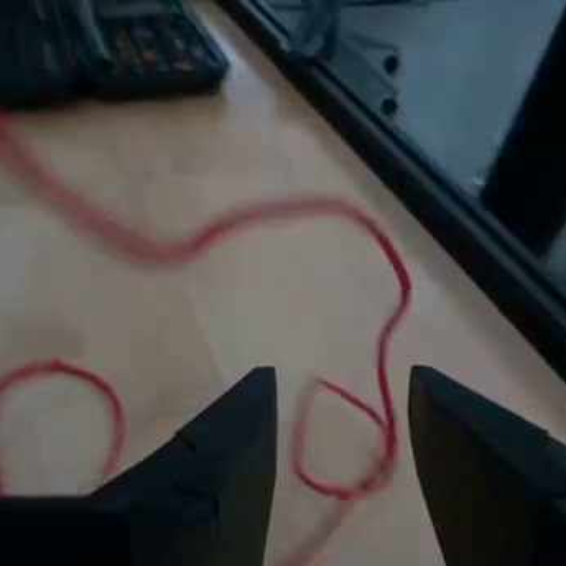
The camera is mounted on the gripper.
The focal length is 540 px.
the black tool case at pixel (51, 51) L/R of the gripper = left
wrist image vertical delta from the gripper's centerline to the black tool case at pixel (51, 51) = 3.3 in up
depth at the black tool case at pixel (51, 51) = 13.0 in
